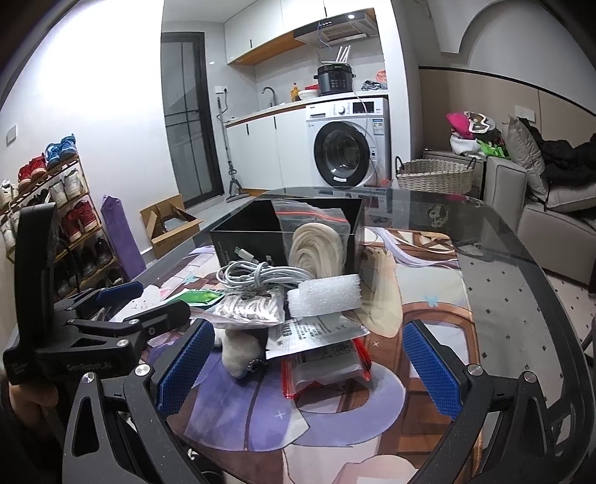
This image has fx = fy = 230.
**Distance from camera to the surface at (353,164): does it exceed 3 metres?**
No.

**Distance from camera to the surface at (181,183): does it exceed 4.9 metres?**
No.

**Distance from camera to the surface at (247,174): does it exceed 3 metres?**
No.

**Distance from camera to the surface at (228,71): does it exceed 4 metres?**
No.

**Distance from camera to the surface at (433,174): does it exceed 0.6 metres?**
Yes.

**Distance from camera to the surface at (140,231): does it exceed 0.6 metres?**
Yes.

